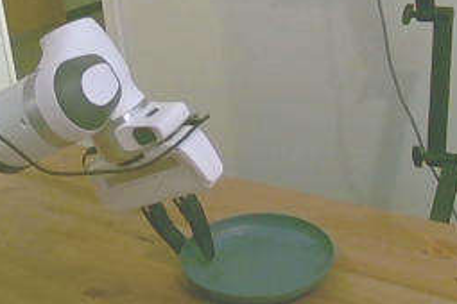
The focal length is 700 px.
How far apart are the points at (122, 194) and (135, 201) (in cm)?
2.0
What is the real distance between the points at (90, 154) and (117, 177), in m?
0.06
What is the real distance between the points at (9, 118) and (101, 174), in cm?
18.9
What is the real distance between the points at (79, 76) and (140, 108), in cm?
12.3
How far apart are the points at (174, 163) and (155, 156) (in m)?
0.03
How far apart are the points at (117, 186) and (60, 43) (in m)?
0.22
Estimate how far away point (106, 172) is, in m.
0.93
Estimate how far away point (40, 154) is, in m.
0.81
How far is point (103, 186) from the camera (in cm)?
94.1
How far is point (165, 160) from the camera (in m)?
0.86
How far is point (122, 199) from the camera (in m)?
0.93
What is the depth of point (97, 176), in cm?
93.8
